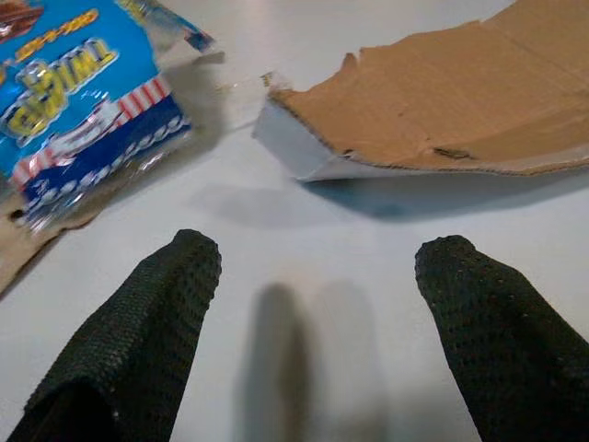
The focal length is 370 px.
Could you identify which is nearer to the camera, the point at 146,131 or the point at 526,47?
the point at 146,131

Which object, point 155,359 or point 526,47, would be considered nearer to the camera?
point 155,359

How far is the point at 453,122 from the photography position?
0.638 feet

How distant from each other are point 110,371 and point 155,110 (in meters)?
0.145

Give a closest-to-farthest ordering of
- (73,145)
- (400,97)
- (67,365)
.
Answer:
(67,365), (73,145), (400,97)

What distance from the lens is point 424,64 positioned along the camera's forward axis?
0.234 metres

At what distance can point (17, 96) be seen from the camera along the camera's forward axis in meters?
0.162

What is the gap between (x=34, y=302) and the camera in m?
0.161

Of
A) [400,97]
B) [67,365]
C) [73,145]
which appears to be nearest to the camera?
[67,365]

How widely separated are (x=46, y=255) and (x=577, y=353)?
203mm

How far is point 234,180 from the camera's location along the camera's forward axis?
0.196m

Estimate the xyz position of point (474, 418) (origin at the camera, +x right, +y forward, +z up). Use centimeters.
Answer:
(3.7, 7.4, -4.0)

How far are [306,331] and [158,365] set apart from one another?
77mm

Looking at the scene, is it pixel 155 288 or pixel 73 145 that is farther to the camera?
pixel 73 145

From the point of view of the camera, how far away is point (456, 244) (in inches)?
3.52

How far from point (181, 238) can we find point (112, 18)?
138mm

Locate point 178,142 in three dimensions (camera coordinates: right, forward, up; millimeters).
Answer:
(-58, 191, 38)

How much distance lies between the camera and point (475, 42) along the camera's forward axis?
9.77 inches

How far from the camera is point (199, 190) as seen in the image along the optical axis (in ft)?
0.640

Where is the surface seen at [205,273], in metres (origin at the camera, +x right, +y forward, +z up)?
(-0.021, 0.091, -0.014)

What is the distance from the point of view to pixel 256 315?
14.1 centimetres

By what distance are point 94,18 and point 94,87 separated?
3.4 cm
